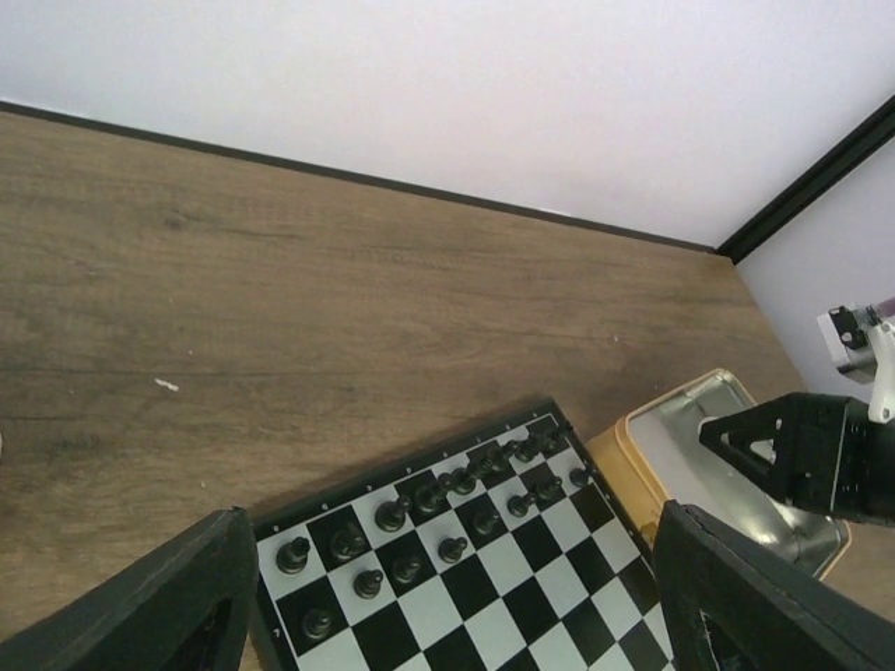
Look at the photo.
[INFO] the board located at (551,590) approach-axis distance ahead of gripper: 19.2 centimeters
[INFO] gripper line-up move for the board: right: 6.6 centimeters; down: 23.8 centimeters
